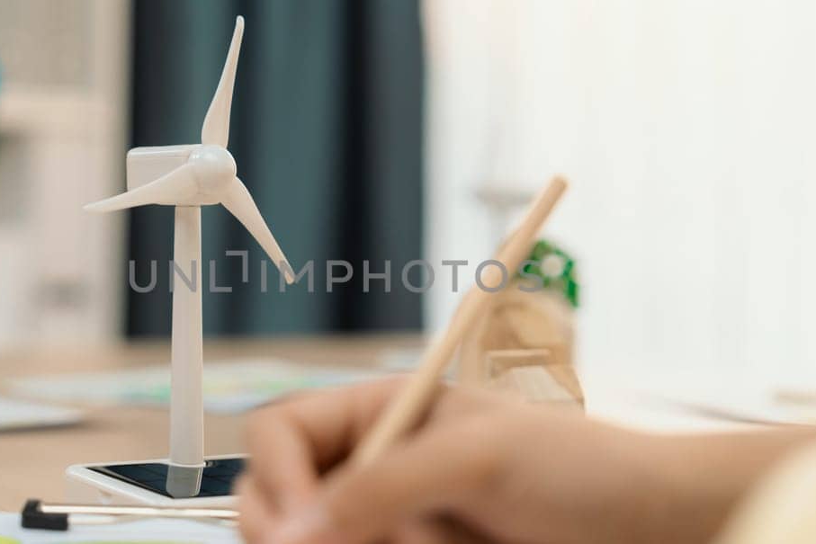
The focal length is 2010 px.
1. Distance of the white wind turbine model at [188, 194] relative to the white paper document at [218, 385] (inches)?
Roughly 17.7 in.
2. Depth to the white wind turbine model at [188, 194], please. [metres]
Roughly 0.906 m.
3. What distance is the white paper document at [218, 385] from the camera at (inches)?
Roughly 52.8 in.
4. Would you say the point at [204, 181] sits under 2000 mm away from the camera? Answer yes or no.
Yes.
